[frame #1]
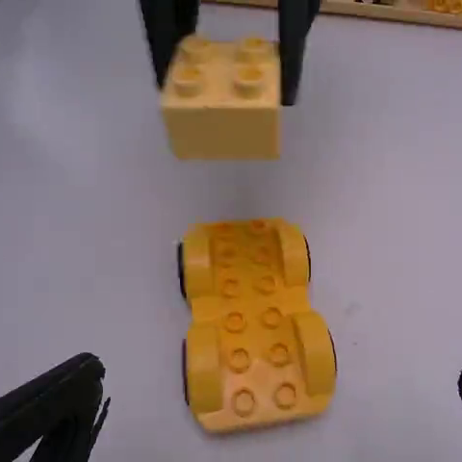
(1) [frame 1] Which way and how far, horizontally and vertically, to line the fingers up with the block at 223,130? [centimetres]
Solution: left: 2, then up: 5
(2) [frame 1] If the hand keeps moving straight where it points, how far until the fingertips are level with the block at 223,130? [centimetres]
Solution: 4
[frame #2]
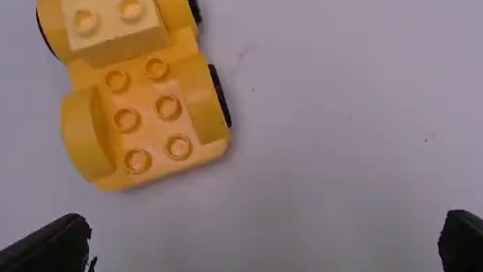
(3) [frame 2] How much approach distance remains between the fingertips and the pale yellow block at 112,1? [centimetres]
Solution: 6
